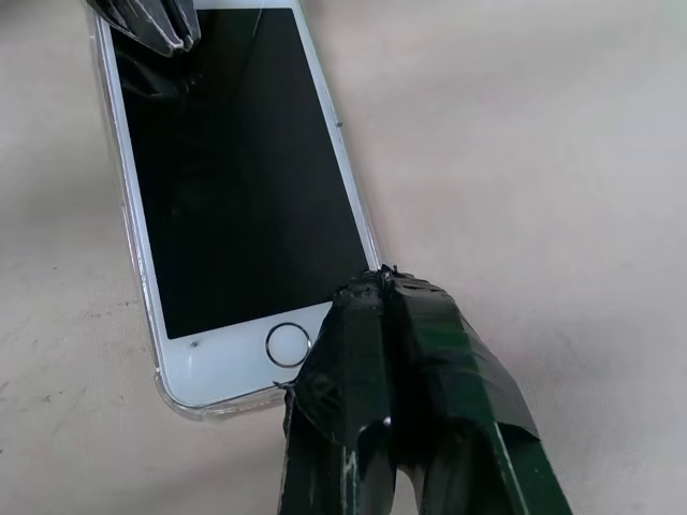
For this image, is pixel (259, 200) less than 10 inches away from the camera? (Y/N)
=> Y
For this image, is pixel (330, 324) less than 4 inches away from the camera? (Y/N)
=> Y
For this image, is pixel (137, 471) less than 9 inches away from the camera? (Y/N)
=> Y
